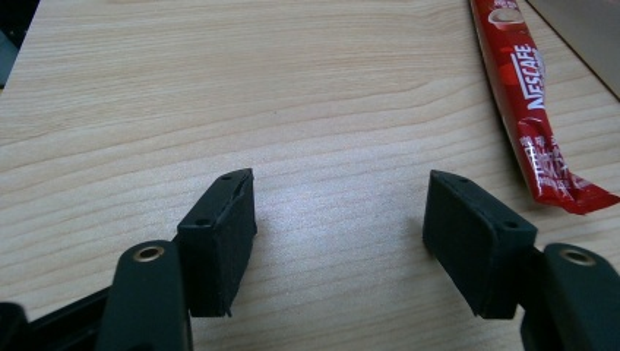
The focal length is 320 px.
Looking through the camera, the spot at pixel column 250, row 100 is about 5.5 in away.
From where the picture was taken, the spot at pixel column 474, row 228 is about 2.7 in away.
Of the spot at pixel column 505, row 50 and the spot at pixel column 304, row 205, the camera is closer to the spot at pixel column 304, row 205.
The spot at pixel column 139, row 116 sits 5.3 in from the camera.
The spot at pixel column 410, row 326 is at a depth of 3.7 in.
